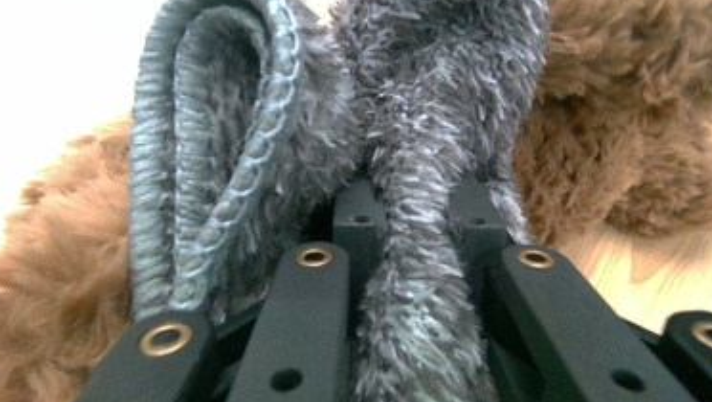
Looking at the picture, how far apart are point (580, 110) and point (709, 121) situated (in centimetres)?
6.6

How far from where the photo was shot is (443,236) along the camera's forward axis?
0.084 meters

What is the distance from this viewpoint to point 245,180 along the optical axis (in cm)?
7.6

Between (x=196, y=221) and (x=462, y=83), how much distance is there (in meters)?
0.067

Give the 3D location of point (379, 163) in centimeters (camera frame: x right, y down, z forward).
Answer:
(0.6, -0.9, 9.7)

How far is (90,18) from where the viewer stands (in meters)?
0.299

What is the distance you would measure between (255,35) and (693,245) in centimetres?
25.5

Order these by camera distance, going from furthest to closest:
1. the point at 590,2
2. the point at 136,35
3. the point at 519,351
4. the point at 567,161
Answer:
1. the point at 136,35
2. the point at 567,161
3. the point at 590,2
4. the point at 519,351

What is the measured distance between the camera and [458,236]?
83mm

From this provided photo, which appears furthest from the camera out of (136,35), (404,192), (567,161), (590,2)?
(136,35)

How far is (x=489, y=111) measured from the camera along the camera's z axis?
100 mm

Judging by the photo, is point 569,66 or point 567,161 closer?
point 569,66

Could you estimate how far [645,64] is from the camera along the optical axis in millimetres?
168

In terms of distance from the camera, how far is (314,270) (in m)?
0.072

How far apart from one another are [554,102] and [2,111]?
0.290m

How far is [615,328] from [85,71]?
0.307m

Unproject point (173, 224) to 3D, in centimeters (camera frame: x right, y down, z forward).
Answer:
(-3.8, 0.5, 8.7)

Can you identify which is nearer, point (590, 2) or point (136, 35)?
point (590, 2)

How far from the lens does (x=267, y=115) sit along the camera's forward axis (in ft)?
0.246

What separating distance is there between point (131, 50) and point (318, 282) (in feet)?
0.916

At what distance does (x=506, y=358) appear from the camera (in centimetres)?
7.0

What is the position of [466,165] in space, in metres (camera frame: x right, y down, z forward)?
(0.026, -0.008, 0.098)
